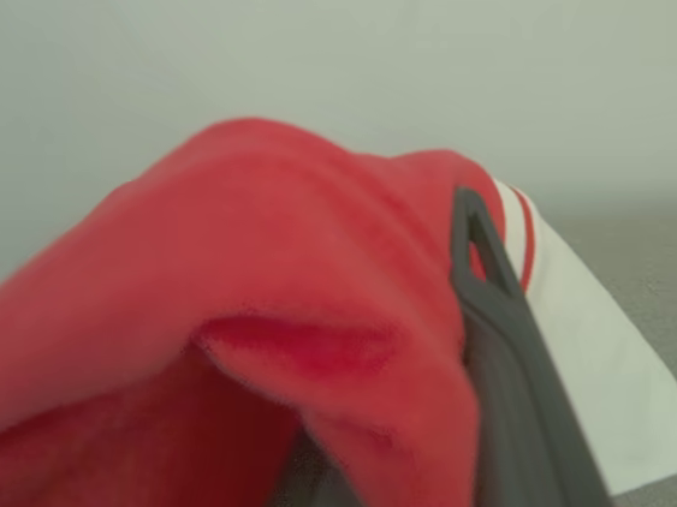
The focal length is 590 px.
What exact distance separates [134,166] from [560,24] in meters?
0.363

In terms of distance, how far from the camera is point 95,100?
0.454 meters

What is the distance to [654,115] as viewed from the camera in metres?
0.513

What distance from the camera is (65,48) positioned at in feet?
1.386

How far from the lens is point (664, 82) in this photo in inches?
19.21

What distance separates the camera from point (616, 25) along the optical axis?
0.444m

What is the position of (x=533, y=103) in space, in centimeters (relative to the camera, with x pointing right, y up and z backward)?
(16.9, 12.9, -49.2)

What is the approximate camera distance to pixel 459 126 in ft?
1.645

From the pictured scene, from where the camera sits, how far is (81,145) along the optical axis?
0.482 meters

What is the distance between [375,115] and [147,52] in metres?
0.180

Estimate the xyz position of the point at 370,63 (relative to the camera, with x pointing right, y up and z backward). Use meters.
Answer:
(0.025, 0.148, -0.452)

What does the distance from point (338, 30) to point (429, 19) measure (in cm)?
7.0

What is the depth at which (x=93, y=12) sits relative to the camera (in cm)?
40.6

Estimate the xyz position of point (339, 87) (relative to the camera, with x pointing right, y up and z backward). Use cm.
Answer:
(0.1, 13.2, -46.6)

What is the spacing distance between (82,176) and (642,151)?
1.646 ft

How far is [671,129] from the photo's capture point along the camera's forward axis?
20.65 inches
